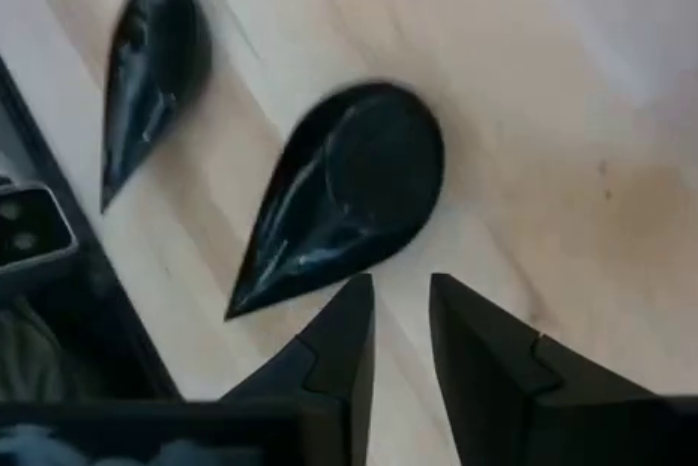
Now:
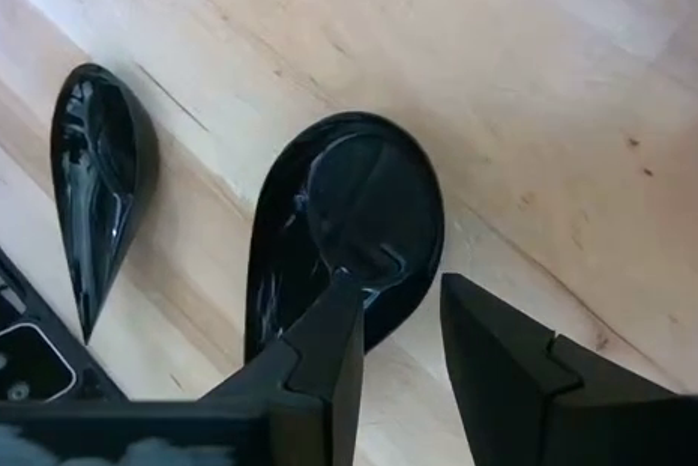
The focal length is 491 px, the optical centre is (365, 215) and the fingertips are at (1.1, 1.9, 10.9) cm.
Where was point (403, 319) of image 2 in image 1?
[381, 259]
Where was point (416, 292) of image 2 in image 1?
[400, 240]
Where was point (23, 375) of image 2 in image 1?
[29, 227]
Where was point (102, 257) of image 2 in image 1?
[134, 147]
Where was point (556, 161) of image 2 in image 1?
[540, 167]
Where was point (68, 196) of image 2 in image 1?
[119, 79]
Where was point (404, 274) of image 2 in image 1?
[395, 226]
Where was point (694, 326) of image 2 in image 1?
[606, 319]
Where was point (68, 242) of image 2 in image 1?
[108, 125]
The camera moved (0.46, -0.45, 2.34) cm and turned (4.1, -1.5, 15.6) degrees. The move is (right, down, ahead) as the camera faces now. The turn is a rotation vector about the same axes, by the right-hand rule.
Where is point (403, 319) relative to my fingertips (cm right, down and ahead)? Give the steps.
Match in image 1: (381, 259)
Lens distortion: small
Corrected for the turn = (381, 259) rotated by (-4.1, 1.5, -15.6) degrees = (410, 287)
Shift in y = 287 - 319 = -32 px
Pixels from centre = 287 - 215 = 72 px
Depth = (focal length * move down - pixels from centre * move ahead) / shift = (491 * (-0.45) - 72 * 2.34) / (-32) = (-220.95 - 168.48) / (-32) = -389.43 / (-32) = 12.2 cm
Right of the camera = (x - centre x) * depth / focal length = (403 - 365) * 12.2 / 491 = 0.9 cm
Down from the camera = (y - centre y) * depth / focal length = (319 - 215) * 12.2 / 491 = 2.6 cm
From the fingertips = (right, down, depth) - fingertips = (0.9, 2.6, 12.2) - (1.1, 1.9, 10.9) = (-0.2, 0.7, 1.3) cm
Between the fingers? maybe
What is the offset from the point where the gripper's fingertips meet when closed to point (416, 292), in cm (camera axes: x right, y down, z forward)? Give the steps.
Match in image 1: (400, 240)
Lens distortion: small
Corrected for the turn = (400, 240) rotated by (-4.1, 1.5, -15.6) degrees = (423, 263)
Shift in y = 263 - 292 = -29 px
Pixels from centre = 263 - 215 = 48 px
Depth = (focal length * move down - pixels from centre * move ahead) / shift = (491 * (-0.45) - 48 * 2.34) / (-29) = (-220.95 - 112.32) / (-29) = -333.27 / (-29) = 11.5 cm
Right of the camera = (x - centre x) * depth / focal length = (416 - 365) * 11.5 / 491 = 1.2 cm
Down from the camera = (y - centre y) * depth / focal length = (292 - 215) * 11.5 / 491 = 1.8 cm
From the fingertips = (right, down, depth) - fingertips = (1.2, 1.8, 11.5) - (1.1, 1.9, 10.9) = (0.1, -0.1, 0.6) cm
Between the fingers? maybe
